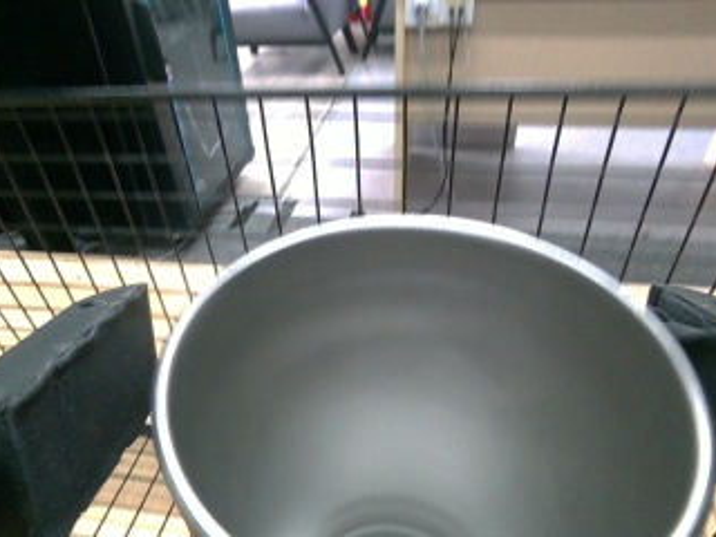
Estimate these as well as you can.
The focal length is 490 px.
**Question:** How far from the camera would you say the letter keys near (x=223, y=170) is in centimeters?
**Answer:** The camera can't see the letter keys from here.

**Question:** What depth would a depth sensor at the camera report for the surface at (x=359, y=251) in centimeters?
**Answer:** About 11.8 centimetres

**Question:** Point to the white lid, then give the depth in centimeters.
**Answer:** The camera can't see the white lid from here.

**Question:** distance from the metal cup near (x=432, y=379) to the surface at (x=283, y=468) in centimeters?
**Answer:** About 4.4 centimetres

